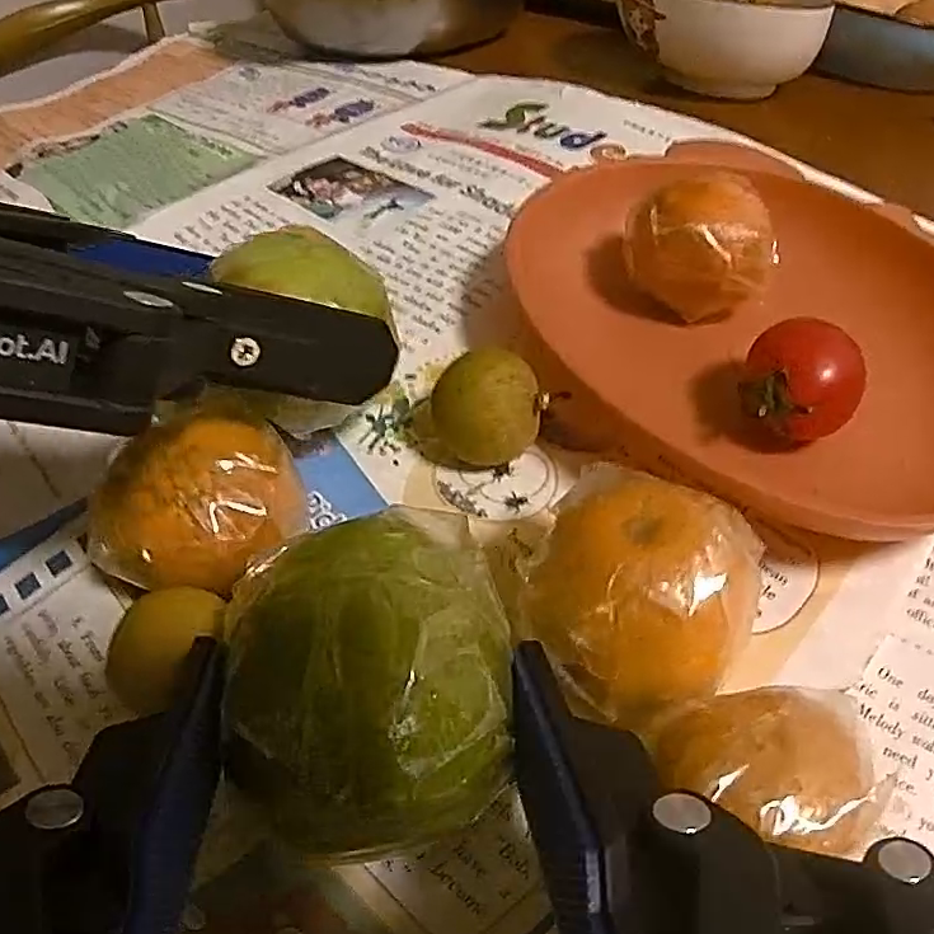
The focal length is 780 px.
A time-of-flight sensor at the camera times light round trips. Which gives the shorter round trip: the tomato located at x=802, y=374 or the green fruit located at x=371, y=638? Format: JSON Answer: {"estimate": "the green fruit"}
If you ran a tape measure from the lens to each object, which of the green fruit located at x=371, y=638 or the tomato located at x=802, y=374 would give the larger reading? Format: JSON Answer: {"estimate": "the tomato"}
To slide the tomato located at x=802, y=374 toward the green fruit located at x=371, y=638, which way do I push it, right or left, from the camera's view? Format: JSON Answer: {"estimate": "left"}
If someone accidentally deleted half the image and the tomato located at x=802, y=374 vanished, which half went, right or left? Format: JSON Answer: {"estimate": "right"}
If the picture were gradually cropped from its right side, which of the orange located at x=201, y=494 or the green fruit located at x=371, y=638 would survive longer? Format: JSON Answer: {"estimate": "the orange"}
